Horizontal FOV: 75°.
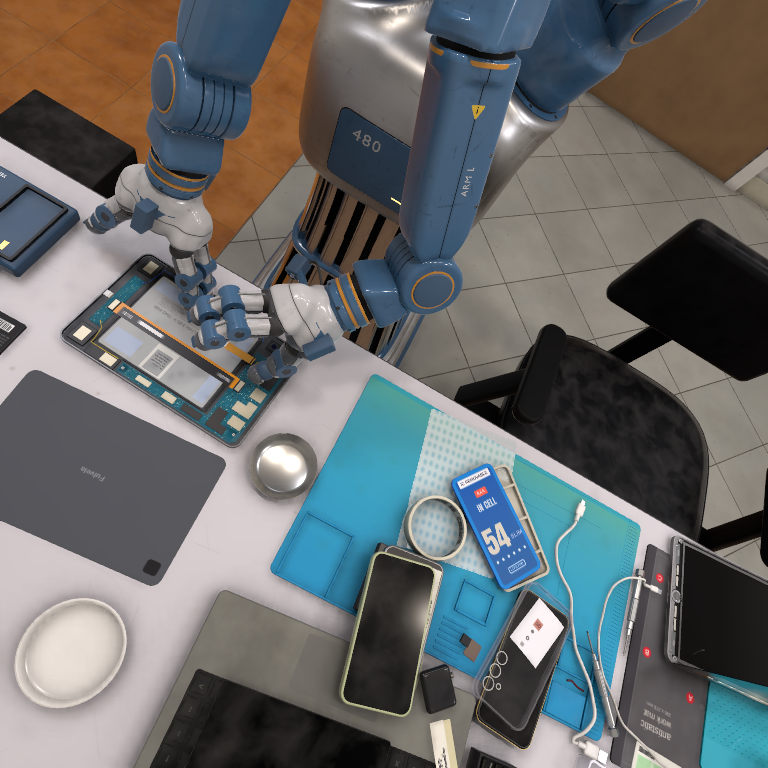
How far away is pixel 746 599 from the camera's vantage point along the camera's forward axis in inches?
28.72

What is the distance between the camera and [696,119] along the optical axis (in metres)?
2.324

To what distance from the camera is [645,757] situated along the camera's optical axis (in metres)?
0.609

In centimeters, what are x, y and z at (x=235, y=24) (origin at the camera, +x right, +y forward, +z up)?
(-11.7, 39.5, 28.4)

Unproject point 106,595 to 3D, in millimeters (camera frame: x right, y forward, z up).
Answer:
(-282, 509, -215)

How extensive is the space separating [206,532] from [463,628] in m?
0.322

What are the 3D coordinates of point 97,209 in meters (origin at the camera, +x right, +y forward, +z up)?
(-0.329, 0.574, 0.200)

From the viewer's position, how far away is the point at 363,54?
662mm

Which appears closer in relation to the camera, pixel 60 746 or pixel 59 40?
pixel 60 746

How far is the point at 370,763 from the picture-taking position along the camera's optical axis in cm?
50.5

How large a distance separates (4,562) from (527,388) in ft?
2.578

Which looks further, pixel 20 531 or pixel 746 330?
pixel 746 330

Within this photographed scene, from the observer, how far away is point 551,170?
2.140m

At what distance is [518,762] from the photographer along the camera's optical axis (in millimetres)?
569

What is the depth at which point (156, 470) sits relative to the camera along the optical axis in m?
0.563

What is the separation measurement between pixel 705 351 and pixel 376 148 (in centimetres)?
86.0

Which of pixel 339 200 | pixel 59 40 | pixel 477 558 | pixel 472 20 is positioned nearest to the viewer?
pixel 472 20

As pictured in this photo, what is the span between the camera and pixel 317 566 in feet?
1.890

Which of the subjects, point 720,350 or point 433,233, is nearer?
point 433,233

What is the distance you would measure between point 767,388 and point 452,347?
141.1cm

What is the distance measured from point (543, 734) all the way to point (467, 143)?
0.645 meters

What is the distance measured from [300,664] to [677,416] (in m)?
1.076

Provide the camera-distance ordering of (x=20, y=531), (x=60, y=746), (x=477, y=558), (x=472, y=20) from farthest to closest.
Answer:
1. (x=477, y=558)
2. (x=20, y=531)
3. (x=60, y=746)
4. (x=472, y=20)
